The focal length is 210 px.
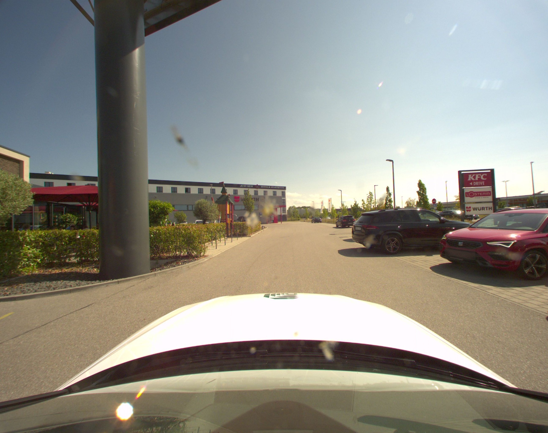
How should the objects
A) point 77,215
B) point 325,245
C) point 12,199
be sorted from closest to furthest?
point 12,199
point 325,245
point 77,215

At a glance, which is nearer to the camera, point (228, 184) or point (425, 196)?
point (425, 196)

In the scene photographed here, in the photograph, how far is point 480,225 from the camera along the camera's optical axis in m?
5.97

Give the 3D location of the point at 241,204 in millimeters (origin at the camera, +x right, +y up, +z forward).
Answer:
(-8271, 2489, 46096)

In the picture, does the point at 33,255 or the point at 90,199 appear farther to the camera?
the point at 90,199

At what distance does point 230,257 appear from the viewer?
7.67 meters

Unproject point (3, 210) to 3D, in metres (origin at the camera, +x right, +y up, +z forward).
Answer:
(-7.89, 0.13, 5.90)

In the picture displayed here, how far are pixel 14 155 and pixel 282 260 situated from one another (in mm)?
22004

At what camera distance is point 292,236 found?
15517mm

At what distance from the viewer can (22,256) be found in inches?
225

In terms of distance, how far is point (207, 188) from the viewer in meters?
71.3

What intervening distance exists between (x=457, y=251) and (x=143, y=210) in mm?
8950

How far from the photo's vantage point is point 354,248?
9428mm

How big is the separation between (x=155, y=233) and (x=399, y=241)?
30.5 feet

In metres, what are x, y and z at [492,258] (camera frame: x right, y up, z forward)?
(4.99, -1.00, 4.77)

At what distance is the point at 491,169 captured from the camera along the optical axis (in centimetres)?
1543

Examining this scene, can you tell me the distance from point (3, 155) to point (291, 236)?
70.5 feet

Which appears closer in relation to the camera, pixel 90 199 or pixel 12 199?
pixel 12 199

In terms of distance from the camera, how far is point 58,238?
670 cm

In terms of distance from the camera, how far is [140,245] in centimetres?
600

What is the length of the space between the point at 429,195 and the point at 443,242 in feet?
110

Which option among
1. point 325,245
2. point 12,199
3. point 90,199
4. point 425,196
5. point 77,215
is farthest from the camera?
point 425,196

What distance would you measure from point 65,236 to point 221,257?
5.09 metres
